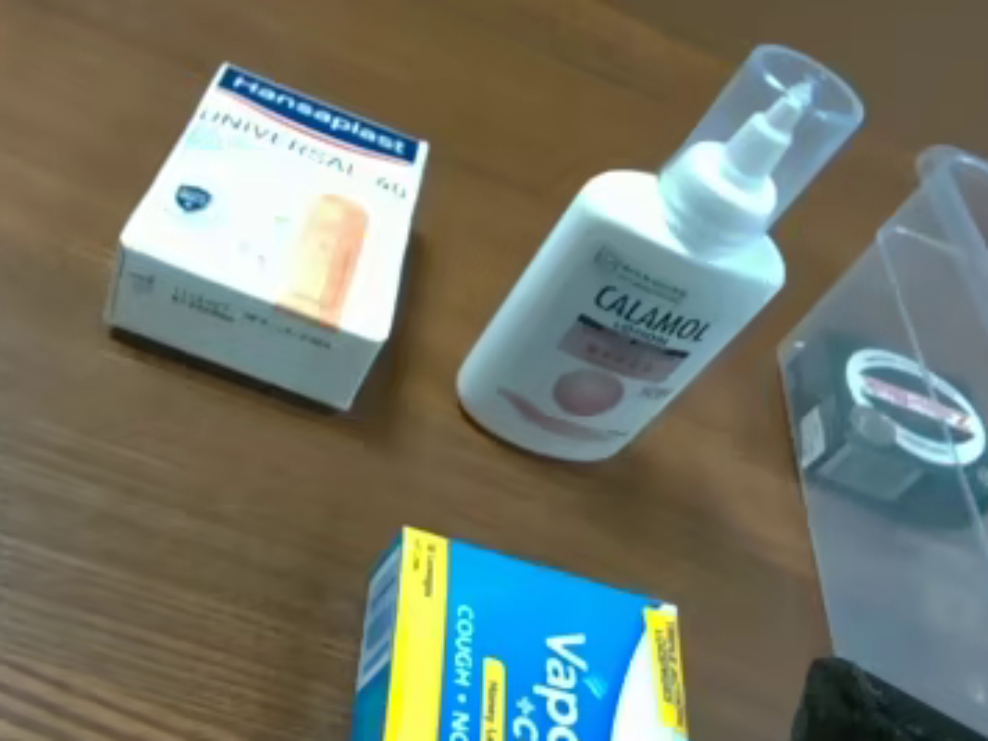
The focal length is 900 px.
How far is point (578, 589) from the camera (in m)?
0.237
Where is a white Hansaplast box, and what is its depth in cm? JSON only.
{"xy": [262, 248], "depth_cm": 26.3}
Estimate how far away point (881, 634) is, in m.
0.273
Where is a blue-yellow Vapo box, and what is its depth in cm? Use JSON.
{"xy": [520, 734], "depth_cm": 20.4}
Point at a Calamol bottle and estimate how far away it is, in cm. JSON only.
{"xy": [650, 281], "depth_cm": 23.9}
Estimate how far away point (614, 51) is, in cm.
52.9
